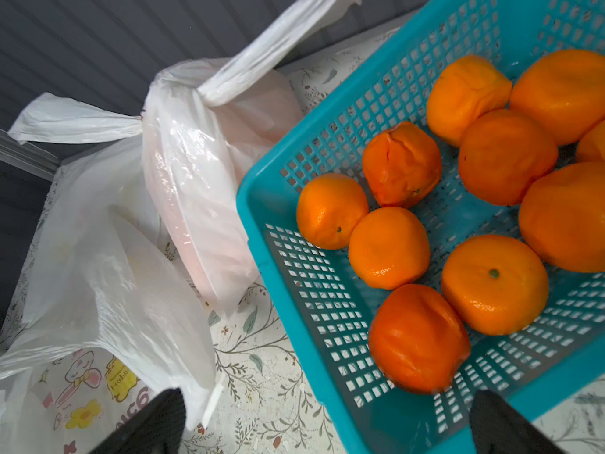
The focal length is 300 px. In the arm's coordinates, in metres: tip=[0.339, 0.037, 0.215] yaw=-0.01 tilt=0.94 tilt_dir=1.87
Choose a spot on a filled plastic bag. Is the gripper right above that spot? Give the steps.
Filled plastic bag: pixel (196, 175)
Spot straight below the gripper: (407, 392)
Offset right in the image ≈ -0.157 m
Offset up in the image ≈ 0.162 m
Image right, in the arm's axes = (cos(yaw), sin(yaw)) = (cos(-0.01), sin(-0.01)) = (1.000, -0.010)
Image up, in the arm's axes = (-sin(yaw), cos(yaw)) = (0.010, 1.000)
Move = offset right × image right + offset up × image up = -0.157 × (1.000, -0.010) + 0.162 × (0.010, 1.000) = (-0.155, 0.164) m
Goal = tip + move = (0.339, 0.037) + (-0.155, 0.164) = (0.184, 0.201) m
Length of the move = √((-0.155)² + 0.164²) = 0.226 m
Lined up (within 0.02 m)? 0.226 ≥ 0.02, so no
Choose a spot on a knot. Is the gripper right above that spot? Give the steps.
Knot: pixel (196, 94)
Spot straight below the gripper: (407, 392)
Offset right in the image ≈ -0.141 m
Offset up in the image ≈ 0.219 m
Image right, in the arm's axes = (cos(yaw), sin(yaw)) = (cos(-0.01), sin(-0.01)) = (1.000, -0.010)
Image up, in the arm's axes = (-sin(yaw), cos(yaw)) = (0.010, 1.000)
Move = offset right × image right + offset up × image up = -0.141 × (1.000, -0.010) + 0.219 × (0.010, 1.000) = (-0.139, 0.220) m
Goal = tip + move = (0.339, 0.037) + (-0.139, 0.220) = (0.200, 0.257) m
Length of the move = √((-0.139)² + 0.220²) = 0.260 m
Lined up (within 0.02 m)? 0.260 ≥ 0.02, so no
